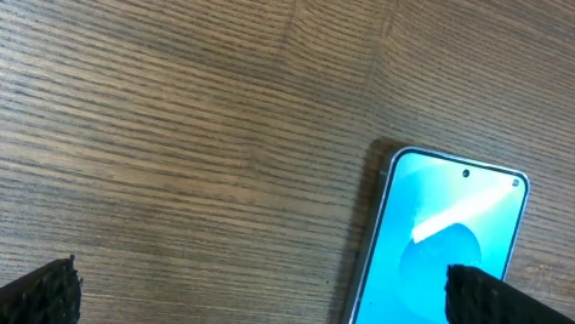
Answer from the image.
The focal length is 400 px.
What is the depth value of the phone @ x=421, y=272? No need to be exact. about 6 in
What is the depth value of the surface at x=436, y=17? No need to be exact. about 6 in
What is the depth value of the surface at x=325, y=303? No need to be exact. about 6 in
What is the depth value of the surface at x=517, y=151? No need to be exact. about 7 in
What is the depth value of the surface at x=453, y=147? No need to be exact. about 7 in
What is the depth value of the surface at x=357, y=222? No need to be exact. about 6 in
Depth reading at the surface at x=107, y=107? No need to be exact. about 5 in
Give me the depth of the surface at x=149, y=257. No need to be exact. about 5 in
